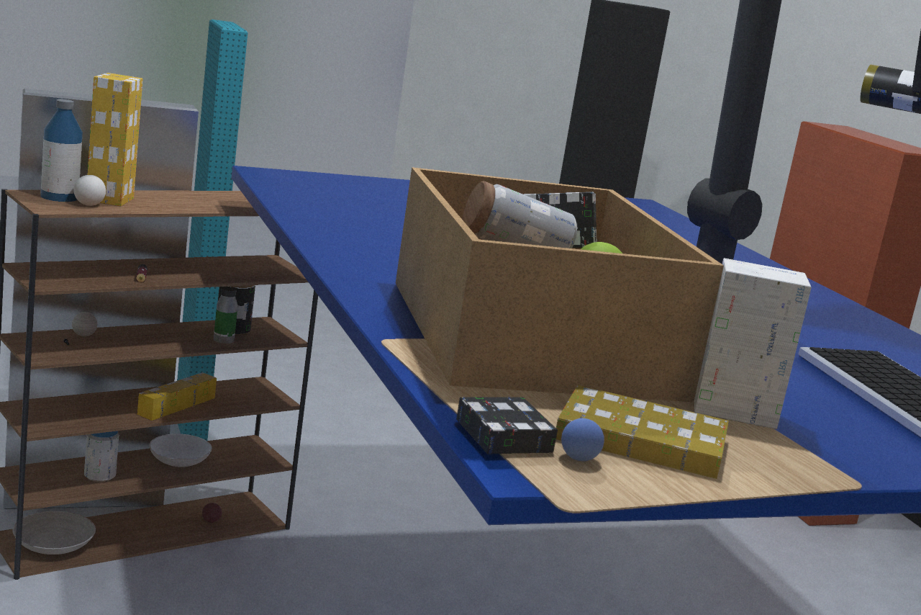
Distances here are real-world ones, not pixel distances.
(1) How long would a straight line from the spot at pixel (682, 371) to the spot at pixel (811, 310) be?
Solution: about 2.1 ft
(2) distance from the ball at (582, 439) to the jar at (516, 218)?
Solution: about 1.3 ft
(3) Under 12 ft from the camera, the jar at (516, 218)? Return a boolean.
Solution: true
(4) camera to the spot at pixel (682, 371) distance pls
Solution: about 4.7 ft
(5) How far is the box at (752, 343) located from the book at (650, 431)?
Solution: about 0.6 ft
